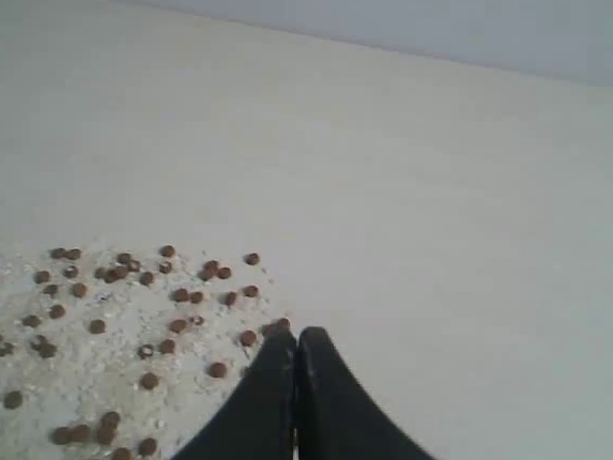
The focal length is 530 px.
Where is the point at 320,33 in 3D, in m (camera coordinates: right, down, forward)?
(0.015, -0.207, 0.553)

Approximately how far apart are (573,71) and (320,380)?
19.69 inches

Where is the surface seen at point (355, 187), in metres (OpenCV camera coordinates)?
(0.035, -0.030, 0.377)

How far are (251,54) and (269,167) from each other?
188mm

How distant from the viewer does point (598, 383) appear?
0.885 feet

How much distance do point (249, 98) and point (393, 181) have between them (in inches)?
6.26

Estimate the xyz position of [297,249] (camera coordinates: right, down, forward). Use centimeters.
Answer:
(-0.5, 1.2, 33.0)

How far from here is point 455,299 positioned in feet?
1.003

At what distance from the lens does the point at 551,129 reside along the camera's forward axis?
44.1 cm

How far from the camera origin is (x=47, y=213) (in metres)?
0.346

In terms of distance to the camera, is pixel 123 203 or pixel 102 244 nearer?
pixel 102 244

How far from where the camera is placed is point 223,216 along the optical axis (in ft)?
1.148

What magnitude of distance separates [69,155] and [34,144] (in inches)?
1.25

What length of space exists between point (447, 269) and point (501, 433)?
10.2 centimetres

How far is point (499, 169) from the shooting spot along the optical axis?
0.398 meters

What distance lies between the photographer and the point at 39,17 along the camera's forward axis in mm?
569

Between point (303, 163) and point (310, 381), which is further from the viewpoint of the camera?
point (303, 163)

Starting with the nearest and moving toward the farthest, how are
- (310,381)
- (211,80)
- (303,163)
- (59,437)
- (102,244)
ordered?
(310,381) → (59,437) → (102,244) → (303,163) → (211,80)

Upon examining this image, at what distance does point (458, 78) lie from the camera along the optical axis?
1.645ft

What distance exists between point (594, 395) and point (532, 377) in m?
0.029

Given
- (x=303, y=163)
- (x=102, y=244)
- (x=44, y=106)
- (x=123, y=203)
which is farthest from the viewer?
(x=44, y=106)

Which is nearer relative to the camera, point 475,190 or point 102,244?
point 102,244

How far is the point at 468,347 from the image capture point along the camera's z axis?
0.283 metres
